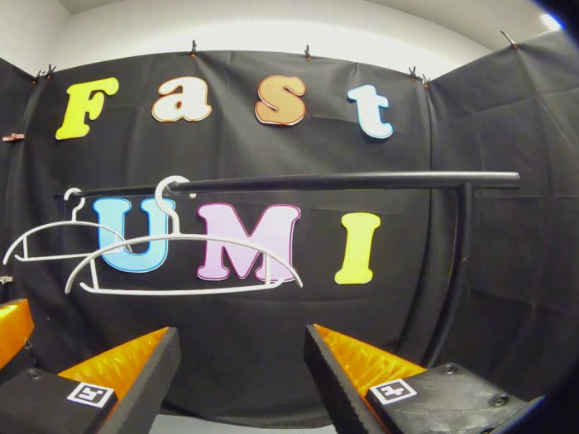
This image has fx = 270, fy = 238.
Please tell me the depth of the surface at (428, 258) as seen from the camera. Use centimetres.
approx. 100.0 centimetres
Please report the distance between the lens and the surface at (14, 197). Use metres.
approx. 0.626 metres
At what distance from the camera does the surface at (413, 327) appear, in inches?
approx. 38.1 inches
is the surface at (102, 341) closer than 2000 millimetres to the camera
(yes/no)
yes
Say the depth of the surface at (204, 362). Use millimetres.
approx. 857 millimetres
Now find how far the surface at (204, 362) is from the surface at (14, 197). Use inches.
approx. 43.8 inches
